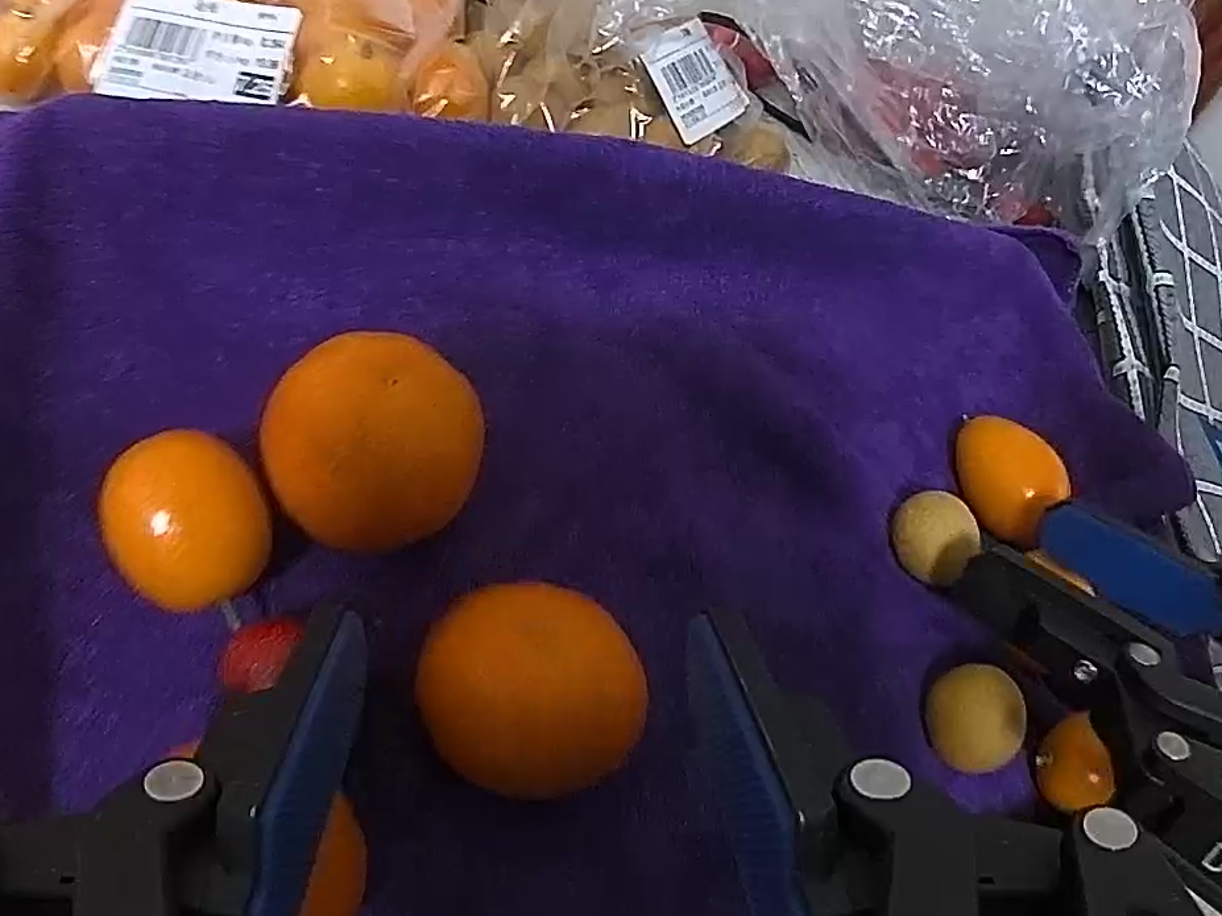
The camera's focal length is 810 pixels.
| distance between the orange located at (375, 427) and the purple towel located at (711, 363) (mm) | 111 |
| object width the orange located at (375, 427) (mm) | 41 |
